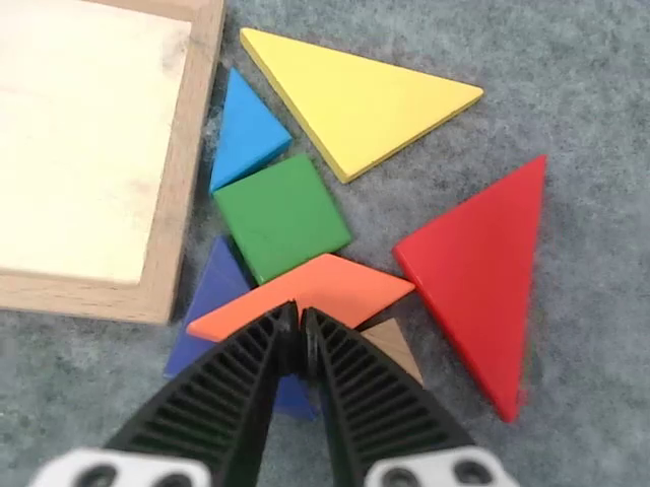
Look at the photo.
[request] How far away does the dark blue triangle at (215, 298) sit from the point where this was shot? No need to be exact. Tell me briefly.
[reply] The dark blue triangle at (215, 298) sits about 14 cm away.
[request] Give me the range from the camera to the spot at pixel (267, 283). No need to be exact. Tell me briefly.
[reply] Approximately 14 cm.
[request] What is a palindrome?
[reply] A palindrome is a word or phrase that reads the same forwards and backwards.
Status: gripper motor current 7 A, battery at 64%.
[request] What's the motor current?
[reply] 7 A
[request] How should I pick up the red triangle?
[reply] Grip it gently by two opposite edges, keeping clear of its thin pointed tips.
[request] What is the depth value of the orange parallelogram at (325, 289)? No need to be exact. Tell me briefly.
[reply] Maybe 14 cm.
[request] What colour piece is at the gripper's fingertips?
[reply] Orange
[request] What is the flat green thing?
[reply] It is a square puzzle piece, like one from a tangram set.
